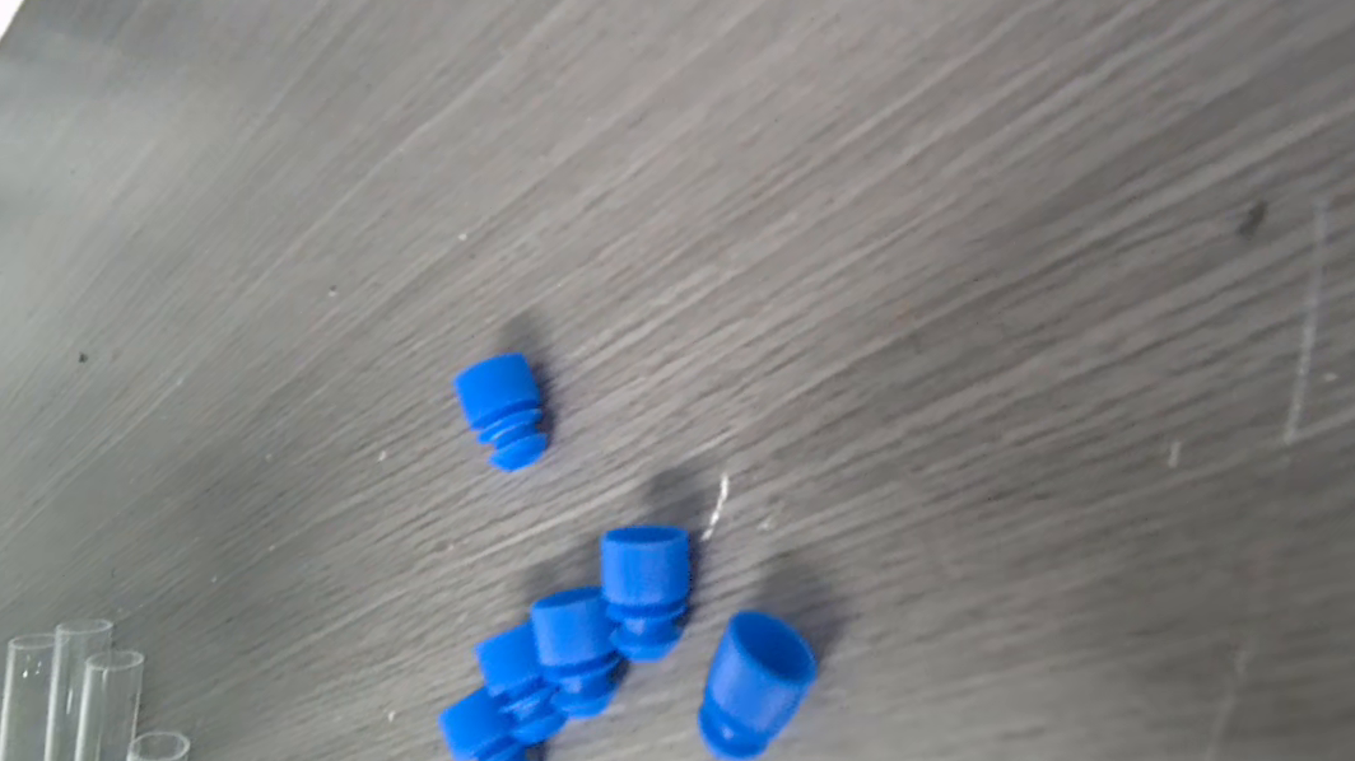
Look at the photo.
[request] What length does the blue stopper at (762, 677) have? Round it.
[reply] Approximately 2 centimeters.
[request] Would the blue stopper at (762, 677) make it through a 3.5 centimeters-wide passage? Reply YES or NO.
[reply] YES.
